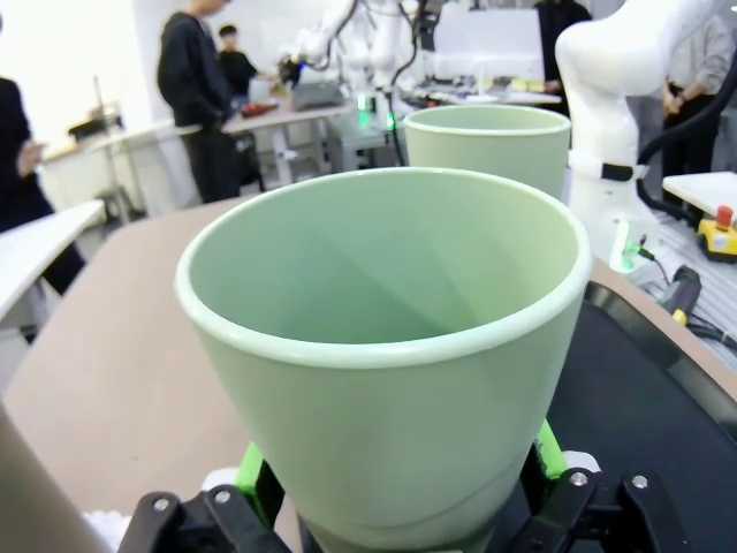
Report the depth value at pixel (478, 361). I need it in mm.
53 millimeters.
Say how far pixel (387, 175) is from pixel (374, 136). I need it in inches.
Approximately 72.4 inches.
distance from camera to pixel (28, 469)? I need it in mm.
It's roughly 116 millimeters from the lens.
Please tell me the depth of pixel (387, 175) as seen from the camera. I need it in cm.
I'd estimate 11.3 centimeters.
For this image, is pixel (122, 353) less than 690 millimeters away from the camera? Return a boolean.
True
